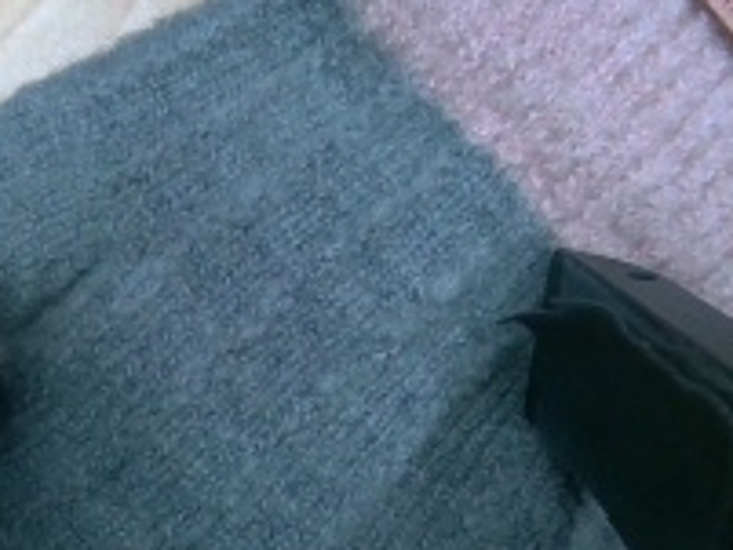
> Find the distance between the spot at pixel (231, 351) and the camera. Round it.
10 cm
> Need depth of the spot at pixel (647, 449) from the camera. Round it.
8 cm
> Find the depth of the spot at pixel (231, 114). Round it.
11 cm
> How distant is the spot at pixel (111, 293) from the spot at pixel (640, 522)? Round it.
6 cm
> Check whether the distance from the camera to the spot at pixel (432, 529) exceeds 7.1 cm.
yes
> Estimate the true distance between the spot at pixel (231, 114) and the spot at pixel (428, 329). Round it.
4 cm
